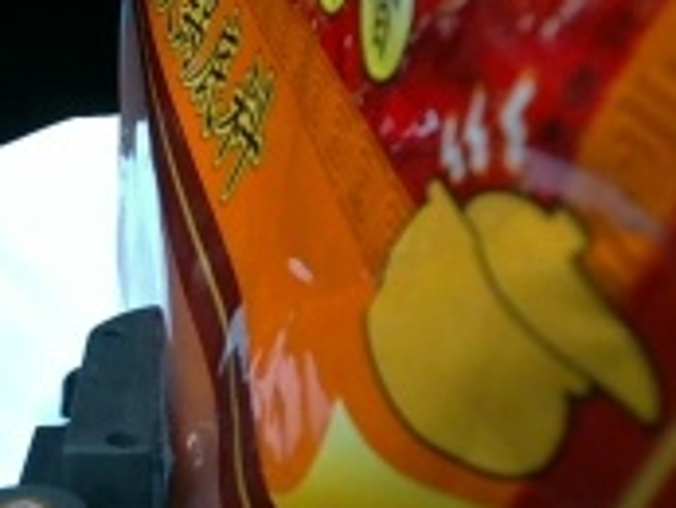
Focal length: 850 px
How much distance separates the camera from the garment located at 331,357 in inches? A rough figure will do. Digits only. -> Not in this picture
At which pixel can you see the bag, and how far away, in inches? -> 564,240, 2 inches
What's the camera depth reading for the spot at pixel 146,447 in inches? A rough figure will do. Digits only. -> 3
